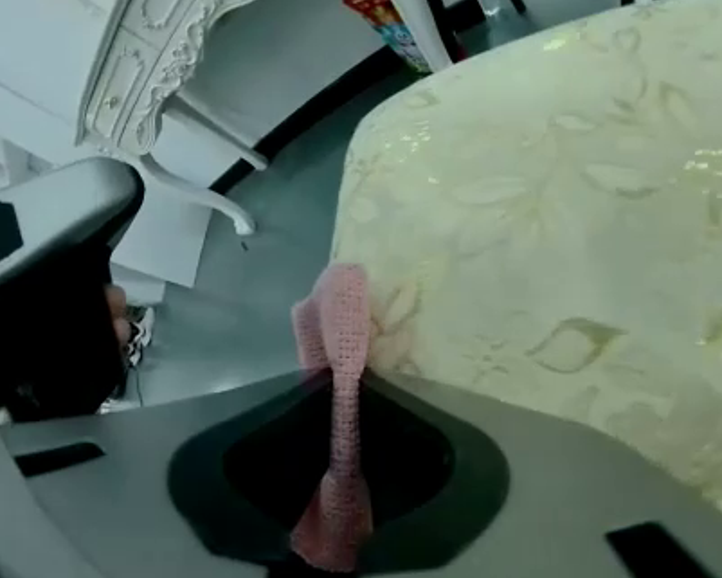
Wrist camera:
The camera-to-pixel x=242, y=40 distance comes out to 64.7 cm.
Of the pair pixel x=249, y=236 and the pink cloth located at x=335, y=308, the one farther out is pixel x=249, y=236.
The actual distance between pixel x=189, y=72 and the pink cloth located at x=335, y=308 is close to 69.1 cm.
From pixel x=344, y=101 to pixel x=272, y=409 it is 115.4 cm.
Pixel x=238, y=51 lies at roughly 68.4 cm from the camera.
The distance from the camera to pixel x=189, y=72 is 42.4 cm.
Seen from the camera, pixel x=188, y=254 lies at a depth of 136.4 cm.
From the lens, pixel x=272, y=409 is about 7.6 cm away.
